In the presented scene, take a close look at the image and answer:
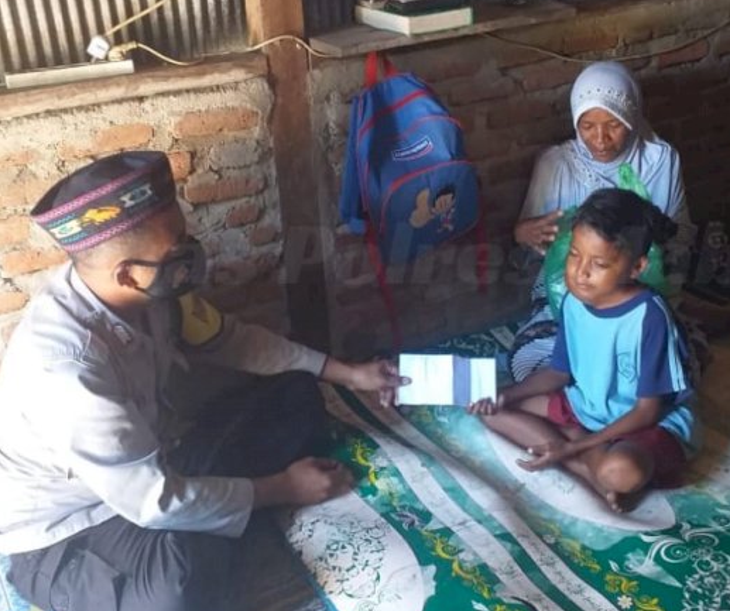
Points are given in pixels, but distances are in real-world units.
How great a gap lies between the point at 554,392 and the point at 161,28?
49.5 inches

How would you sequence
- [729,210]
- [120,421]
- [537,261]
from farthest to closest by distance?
[729,210], [537,261], [120,421]

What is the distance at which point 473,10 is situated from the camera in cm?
234

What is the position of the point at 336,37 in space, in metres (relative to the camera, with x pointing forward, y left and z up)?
(2.14, 0.07, 0.65)

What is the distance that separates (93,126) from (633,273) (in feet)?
4.00

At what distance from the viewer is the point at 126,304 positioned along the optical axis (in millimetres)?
1695

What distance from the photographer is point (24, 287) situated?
6.71ft

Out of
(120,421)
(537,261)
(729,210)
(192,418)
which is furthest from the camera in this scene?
(729,210)

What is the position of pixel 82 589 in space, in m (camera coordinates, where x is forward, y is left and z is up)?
(1.72, 0.53, -0.53)

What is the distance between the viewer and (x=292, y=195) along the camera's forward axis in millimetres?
2284

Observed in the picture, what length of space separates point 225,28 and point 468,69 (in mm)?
665

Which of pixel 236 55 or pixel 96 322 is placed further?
pixel 236 55

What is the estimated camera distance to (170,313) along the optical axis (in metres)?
1.88

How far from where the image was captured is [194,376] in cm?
207

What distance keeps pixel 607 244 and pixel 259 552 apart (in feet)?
3.17

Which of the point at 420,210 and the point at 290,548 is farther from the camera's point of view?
the point at 420,210

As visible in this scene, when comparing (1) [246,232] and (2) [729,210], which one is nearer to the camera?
(1) [246,232]

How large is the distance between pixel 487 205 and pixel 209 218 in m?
0.85

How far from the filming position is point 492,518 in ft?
6.28

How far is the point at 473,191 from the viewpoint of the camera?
2315mm

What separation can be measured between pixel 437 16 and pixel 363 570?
1274 mm

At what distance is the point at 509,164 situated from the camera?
8.48ft

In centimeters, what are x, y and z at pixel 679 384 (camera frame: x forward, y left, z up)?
(193, -68, -17)
